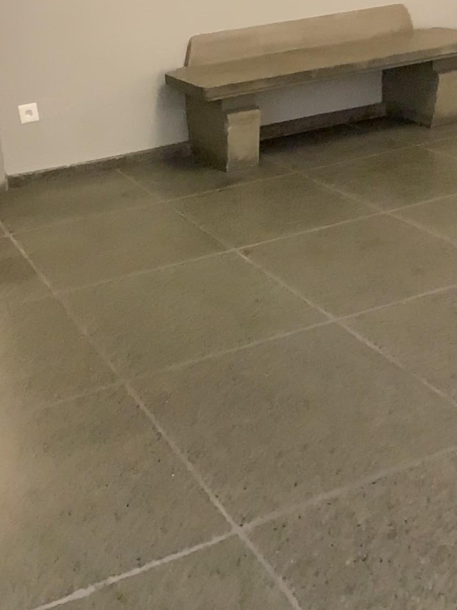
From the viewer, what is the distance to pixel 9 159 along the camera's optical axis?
4.05 meters

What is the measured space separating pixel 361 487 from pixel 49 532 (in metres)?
0.67

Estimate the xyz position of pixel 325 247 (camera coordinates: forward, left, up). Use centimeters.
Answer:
(315, -35, 21)

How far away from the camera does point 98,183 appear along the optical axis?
4.04 metres

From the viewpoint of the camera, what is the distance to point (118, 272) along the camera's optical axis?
306 centimetres

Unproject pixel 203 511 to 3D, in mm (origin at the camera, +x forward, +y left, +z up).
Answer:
(1879, 53, -434)

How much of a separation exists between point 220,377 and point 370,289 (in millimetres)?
705

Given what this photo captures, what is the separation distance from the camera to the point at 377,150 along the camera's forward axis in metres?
4.24

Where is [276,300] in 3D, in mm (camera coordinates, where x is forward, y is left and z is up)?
(2792, -155, 14)

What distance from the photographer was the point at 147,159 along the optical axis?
4321 millimetres

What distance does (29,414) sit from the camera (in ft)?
7.41

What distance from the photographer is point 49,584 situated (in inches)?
67.4

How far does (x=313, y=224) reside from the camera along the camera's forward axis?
338 cm

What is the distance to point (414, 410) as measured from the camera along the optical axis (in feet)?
7.18

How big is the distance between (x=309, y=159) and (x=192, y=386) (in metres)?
2.12

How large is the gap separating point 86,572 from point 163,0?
309cm
